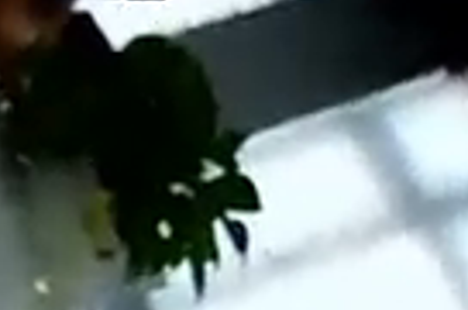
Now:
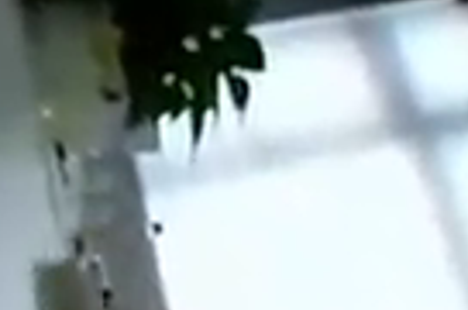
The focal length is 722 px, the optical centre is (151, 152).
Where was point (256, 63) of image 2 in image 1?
[251, 204]
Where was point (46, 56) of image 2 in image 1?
[35, 223]
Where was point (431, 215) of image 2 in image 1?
[451, 299]
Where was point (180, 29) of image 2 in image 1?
[169, 178]
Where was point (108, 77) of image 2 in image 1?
[101, 240]
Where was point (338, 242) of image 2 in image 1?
out of view
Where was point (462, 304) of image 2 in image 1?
out of view
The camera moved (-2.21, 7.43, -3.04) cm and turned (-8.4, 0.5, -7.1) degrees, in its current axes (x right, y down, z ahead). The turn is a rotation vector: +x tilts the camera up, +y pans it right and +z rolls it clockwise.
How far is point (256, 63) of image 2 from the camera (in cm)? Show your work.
In image 1: (251, 204)
Lens distortion: small
Without the rotation = (251, 204) rotated by (8.4, -0.5, 7.1) degrees = (244, 110)
Disparity in y = 110 - 63 = 47 px
Pixels from centre = 110 - 152 = -42 px
Depth = (focal length * move down - pixels from centre * move ahead) / disparity = (722 * 7.43 - (-42) * (-3.04)) / 47 = (5364.46 - 127.68) / 47 = 5236.78 / 47 = 111.4 cm
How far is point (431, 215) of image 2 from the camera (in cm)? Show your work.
In image 1: (451, 299)
Lens distortion: too large to triangulate
Estimated depth ≈ 265.1 cm
